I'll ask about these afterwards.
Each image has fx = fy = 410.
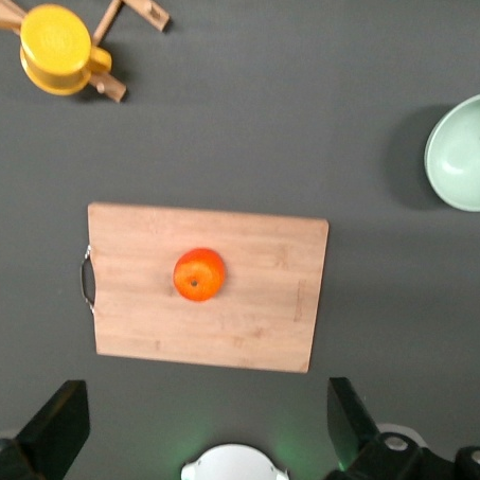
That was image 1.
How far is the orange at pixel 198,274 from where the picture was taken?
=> about 20.5 inches
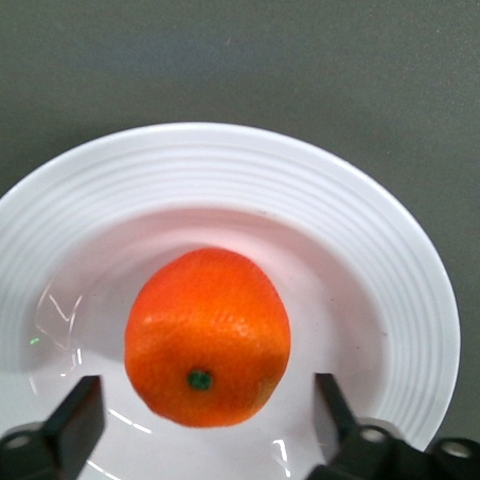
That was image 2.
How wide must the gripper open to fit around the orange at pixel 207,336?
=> about 2.4 inches
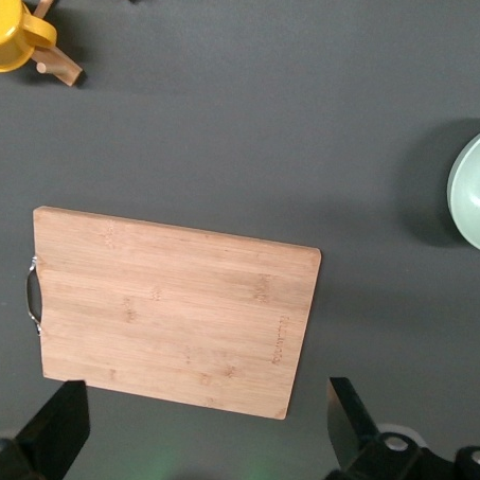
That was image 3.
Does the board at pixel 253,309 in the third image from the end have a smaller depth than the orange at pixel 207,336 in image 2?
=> nope
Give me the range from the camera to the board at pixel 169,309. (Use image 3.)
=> about 19.4 inches
